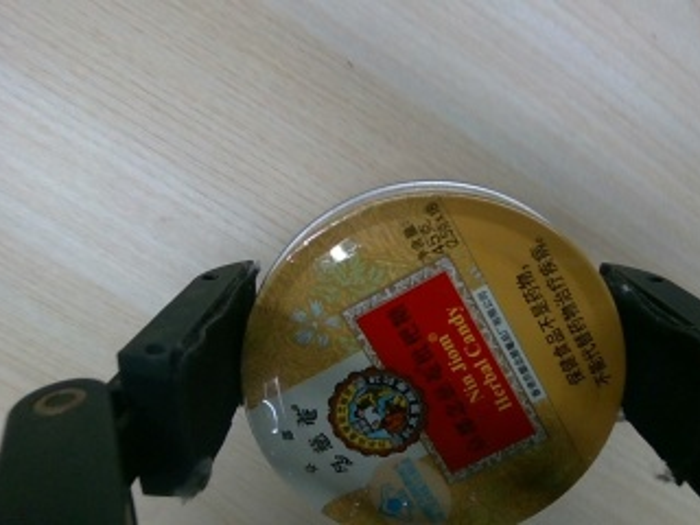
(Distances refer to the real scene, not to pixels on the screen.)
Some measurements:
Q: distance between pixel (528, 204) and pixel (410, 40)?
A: About 0.051 m
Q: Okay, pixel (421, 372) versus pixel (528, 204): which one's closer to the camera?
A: Pixel (421, 372)
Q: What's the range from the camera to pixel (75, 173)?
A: About 0.123 m
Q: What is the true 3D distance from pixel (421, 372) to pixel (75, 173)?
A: About 0.102 m
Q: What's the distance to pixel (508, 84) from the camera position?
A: About 0.117 m
